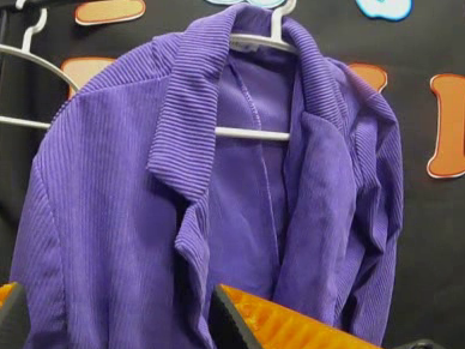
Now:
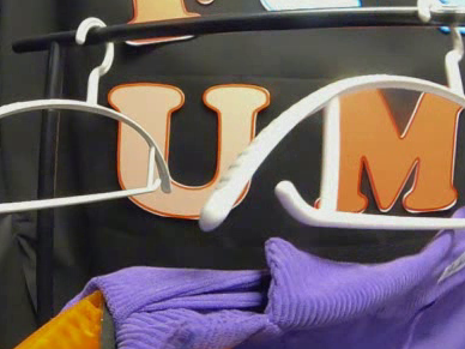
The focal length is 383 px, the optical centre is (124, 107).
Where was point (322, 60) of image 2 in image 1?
hidden
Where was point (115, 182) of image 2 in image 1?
hidden
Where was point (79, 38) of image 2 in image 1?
[18, 6]
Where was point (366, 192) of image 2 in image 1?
hidden
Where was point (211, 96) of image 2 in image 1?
hidden
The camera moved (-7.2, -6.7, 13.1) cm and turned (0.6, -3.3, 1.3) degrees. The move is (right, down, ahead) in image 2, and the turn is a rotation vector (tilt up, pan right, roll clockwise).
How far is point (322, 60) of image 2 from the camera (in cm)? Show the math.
Match in image 1: hidden, so can't triangulate
Depth by eye ≈ 69.7 cm
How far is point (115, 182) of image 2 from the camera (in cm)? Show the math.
Match in image 1: hidden, so can't triangulate
Depth by eye ≈ 80.1 cm
